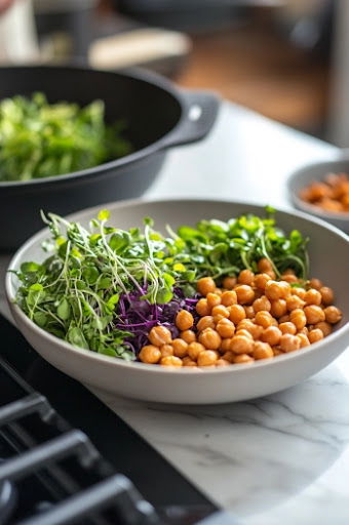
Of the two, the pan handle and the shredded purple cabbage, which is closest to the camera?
The shredded purple cabbage.

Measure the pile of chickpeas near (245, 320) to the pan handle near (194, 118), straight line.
30.9 cm.

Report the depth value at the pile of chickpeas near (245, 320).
88.0 cm.

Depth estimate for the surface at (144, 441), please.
84.0 cm.

